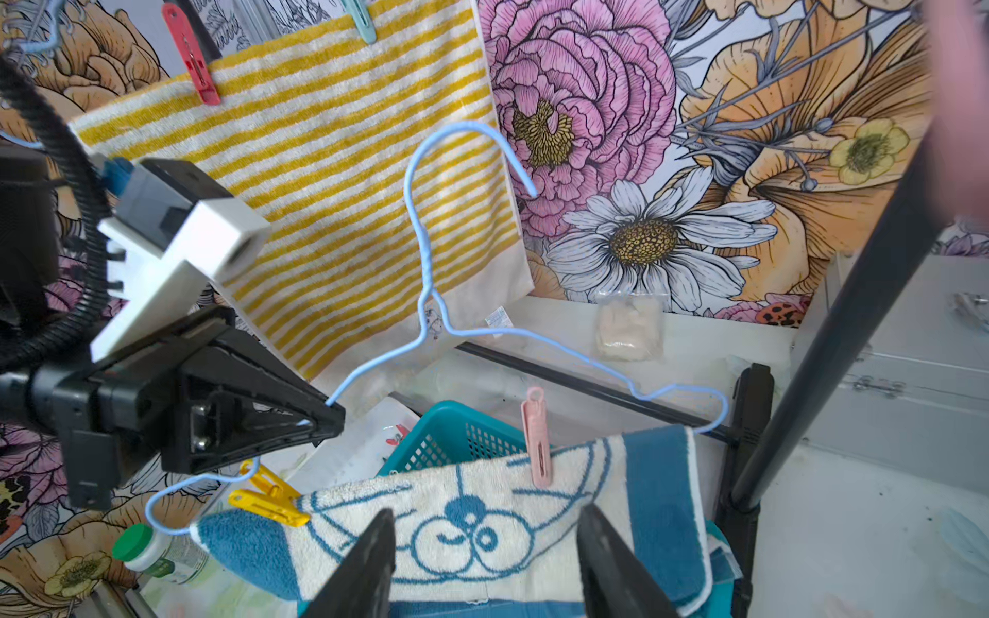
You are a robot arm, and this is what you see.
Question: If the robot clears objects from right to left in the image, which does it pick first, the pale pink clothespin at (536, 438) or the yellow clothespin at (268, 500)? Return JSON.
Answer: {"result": "the pale pink clothespin"}

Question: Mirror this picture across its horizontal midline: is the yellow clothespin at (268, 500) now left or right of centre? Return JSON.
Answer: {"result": "left"}

